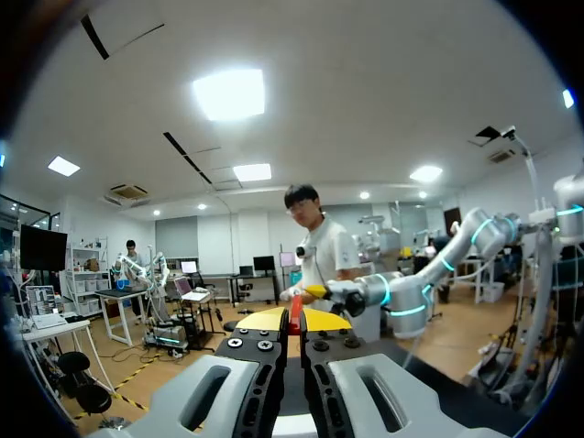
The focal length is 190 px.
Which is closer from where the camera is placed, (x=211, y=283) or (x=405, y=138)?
(x=405, y=138)

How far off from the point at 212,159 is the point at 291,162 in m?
1.25

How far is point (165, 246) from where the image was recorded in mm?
4964

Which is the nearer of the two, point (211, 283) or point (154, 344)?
point (154, 344)

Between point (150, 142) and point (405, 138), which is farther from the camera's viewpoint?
point (405, 138)

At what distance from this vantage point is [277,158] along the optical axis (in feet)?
9.49

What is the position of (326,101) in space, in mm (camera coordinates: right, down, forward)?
(339, -1184, 1667)

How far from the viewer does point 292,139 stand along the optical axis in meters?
2.38

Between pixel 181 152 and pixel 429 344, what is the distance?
153.92 inches

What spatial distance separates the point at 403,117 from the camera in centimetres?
184.3

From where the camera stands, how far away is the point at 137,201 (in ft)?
11.09

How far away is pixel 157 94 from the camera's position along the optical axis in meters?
1.14

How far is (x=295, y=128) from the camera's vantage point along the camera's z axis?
2140 mm

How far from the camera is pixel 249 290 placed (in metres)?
3.77

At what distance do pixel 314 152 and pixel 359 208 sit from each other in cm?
302.8

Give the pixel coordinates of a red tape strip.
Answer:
[296,309]

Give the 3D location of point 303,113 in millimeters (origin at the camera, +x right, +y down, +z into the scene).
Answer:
(111, -1132, 1854)

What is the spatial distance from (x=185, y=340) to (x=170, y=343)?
0.23 meters
